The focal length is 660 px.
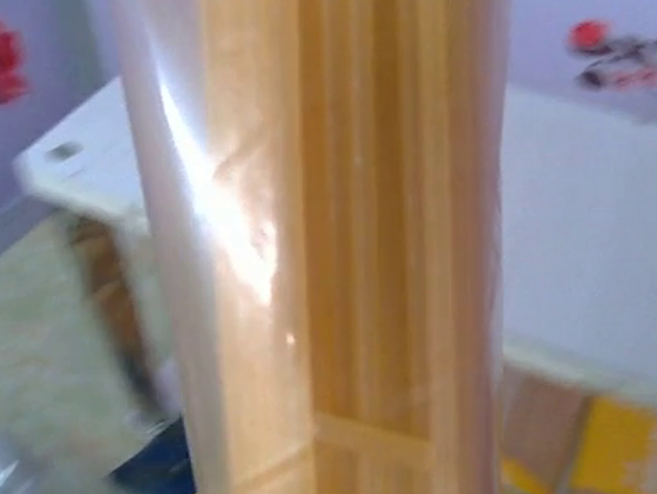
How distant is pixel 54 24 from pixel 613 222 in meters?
0.771

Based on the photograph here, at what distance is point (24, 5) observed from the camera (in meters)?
0.805

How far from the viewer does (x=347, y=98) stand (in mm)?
52

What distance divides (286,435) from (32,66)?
909mm

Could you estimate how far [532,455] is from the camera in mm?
511

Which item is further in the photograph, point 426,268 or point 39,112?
point 39,112

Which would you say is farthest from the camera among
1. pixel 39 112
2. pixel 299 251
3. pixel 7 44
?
pixel 39 112

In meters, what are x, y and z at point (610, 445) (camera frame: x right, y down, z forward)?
(0.229, 0.161, 0.524)

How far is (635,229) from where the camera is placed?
328mm

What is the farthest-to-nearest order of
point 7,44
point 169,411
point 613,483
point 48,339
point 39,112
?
1. point 39,112
2. point 7,44
3. point 48,339
4. point 169,411
5. point 613,483

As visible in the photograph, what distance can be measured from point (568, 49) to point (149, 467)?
1.664ft

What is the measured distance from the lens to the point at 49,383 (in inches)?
25.79

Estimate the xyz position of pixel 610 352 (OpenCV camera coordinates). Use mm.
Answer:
(120, 45, 274)

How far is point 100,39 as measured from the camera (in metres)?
0.884

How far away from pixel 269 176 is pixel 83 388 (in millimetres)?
661

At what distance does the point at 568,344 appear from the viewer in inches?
10.91

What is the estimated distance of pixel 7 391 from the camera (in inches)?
25.51

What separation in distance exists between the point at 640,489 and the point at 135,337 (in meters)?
0.402

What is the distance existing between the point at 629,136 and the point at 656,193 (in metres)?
0.051

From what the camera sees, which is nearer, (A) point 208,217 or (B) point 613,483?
(A) point 208,217

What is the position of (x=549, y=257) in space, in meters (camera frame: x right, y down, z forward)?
(0.106, 0.005, 0.312)

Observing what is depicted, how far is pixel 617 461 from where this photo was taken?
51.4 centimetres
